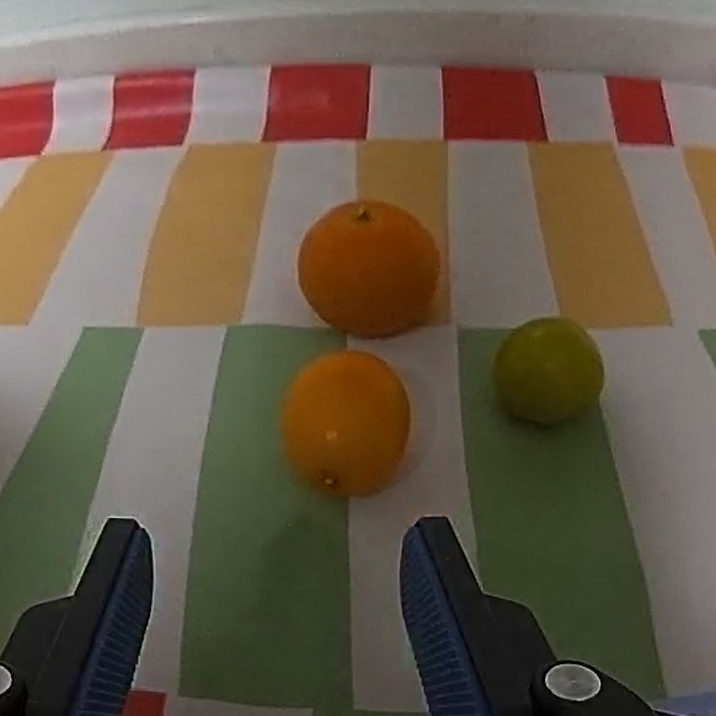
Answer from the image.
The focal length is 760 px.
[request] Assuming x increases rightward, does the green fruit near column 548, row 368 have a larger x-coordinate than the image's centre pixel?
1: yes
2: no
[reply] 1
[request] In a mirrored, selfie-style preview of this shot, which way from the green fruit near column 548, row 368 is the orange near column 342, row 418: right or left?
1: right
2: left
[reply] 1
